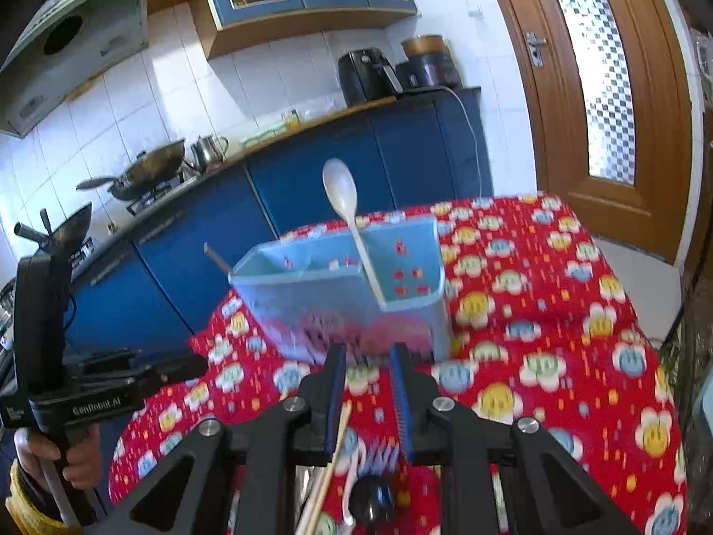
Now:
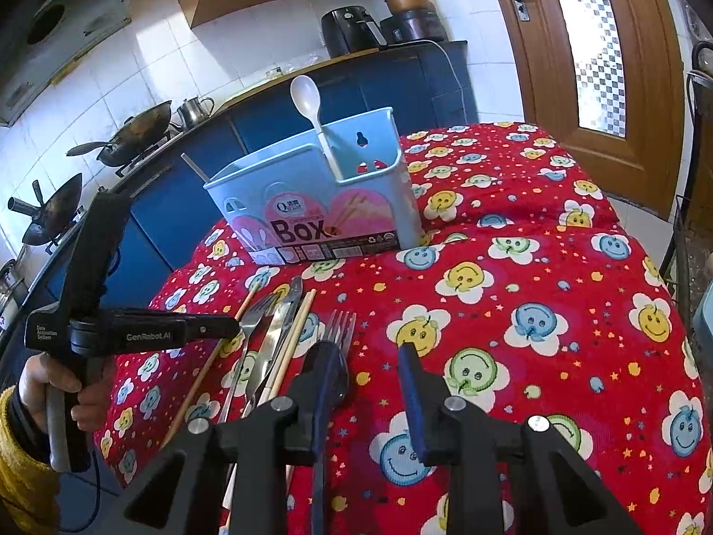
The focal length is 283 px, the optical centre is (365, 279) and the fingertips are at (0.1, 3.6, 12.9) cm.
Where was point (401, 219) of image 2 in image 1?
[437, 333]
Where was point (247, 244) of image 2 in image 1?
[275, 339]
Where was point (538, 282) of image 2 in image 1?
[562, 408]
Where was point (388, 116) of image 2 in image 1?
[434, 232]
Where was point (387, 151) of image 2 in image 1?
[430, 271]
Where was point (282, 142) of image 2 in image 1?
[315, 238]
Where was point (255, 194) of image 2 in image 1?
[289, 305]
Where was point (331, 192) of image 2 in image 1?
[373, 316]
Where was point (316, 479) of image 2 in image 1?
out of view
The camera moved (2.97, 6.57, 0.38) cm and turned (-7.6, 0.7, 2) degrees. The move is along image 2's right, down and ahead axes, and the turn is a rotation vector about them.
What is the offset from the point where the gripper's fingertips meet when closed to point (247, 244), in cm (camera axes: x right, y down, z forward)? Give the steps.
Same point in image 1: (275, 339)
Lens distortion: too large to triangulate
Estimated depth ≈ 27.7 cm
Right of the camera ≈ -12.4 cm
Down from the camera ≈ -3.7 cm
From the fingertips = (right, down, depth) - fingertips = (-12.4, -3.7, 27.7) - (0.1, 3.6, 12.9) = (-12.5, -7.3, 14.8) cm
Between the fingers? no
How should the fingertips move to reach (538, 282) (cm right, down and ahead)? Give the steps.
Same point in image 1: (562, 408)
Lens distortion: too large to triangulate
Estimated depth ≈ 16.1 cm
Right of the camera ≈ 11.4 cm
Down from the camera ≈ 0.2 cm
From the fingertips = (right, down, depth) - fingertips = (11.4, 0.2, 16.1) - (0.1, 3.6, 12.9) = (11.3, -3.4, 3.2) cm
Between the fingers? no
